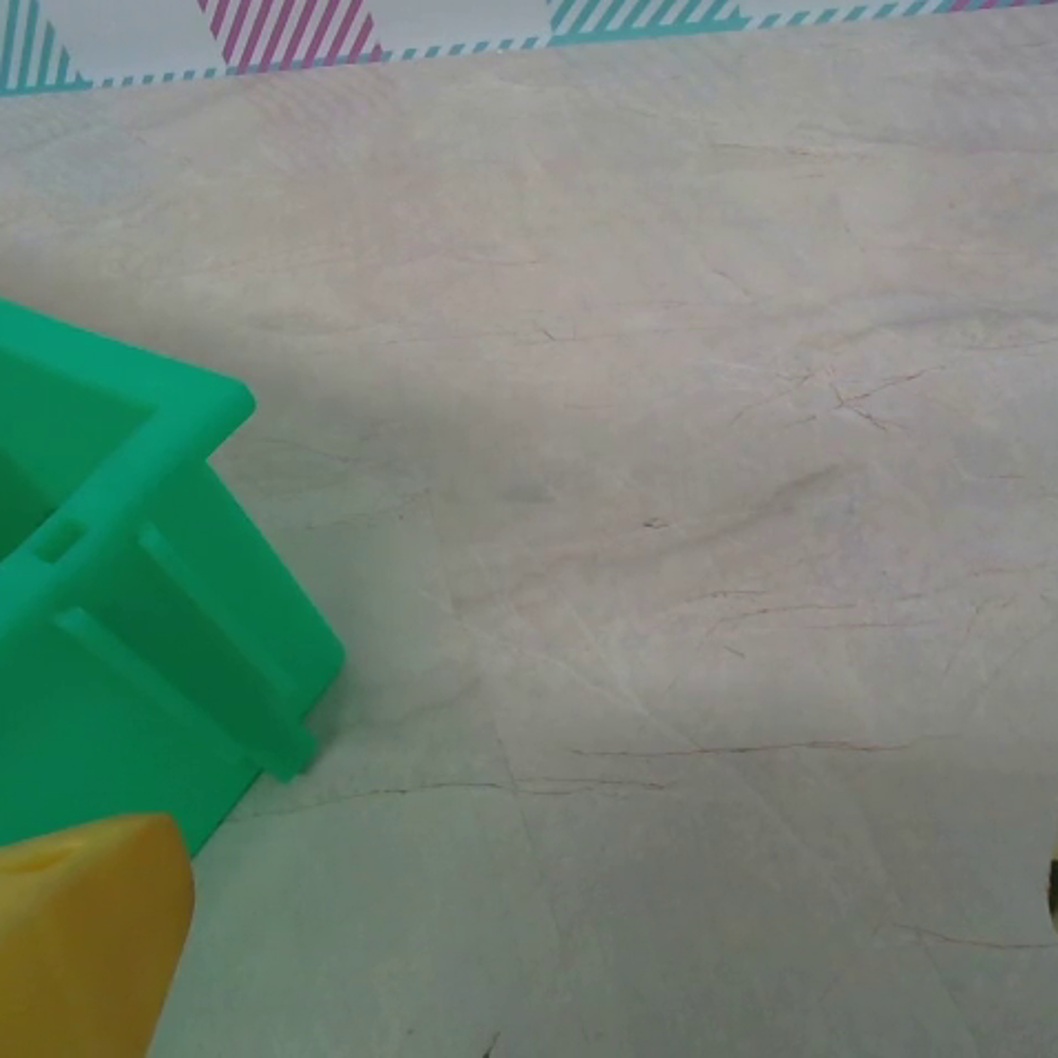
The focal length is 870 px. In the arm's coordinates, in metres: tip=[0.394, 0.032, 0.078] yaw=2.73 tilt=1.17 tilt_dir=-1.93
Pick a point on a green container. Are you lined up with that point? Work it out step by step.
Green container: at (120, 654)
Where the gripper would land, going straight down: (670, 1001)
Offset right in the picture ≈ -0.076 m
Offset up in the picture ≈ 0.038 m
Picture right, in the arm's axes = (cos(yaw), sin(yaw)) = (cos(2.73), sin(2.73)) = (-0.916, 0.400)
Picture up, in the arm's axes = (-sin(yaw), cos(yaw)) = (-0.400, -0.916)
Move = offset right × picture right + offset up × picture up = -0.076 × (-0.916, 0.400) + 0.038 × (-0.400, -0.916) = (0.054, -0.065) m
Goal = tip + move = (0.394, 0.032) + (0.054, -0.065) = (0.448, -0.033) m
Distance to move = √(0.054² + (-0.065)²) = 0.085 m
Lined up (within 0.02 m)? 0.085 ≥ 0.02, so no
